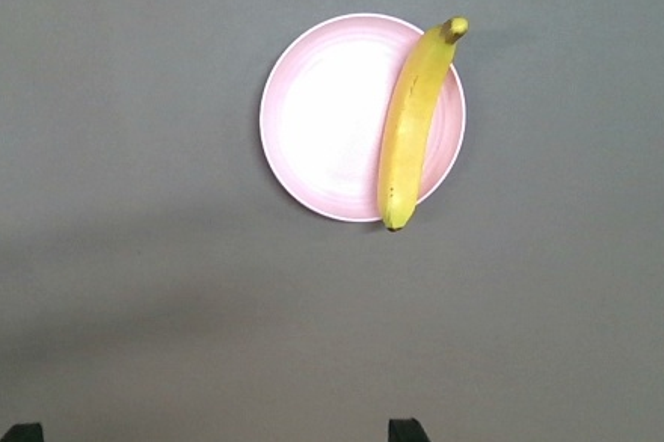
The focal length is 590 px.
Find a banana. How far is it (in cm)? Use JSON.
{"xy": [421, 79], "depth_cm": 52.0}
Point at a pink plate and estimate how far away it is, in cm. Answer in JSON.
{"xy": [328, 94], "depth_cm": 56.7}
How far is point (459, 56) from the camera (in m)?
0.568
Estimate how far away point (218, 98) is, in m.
0.575
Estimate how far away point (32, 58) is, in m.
0.568
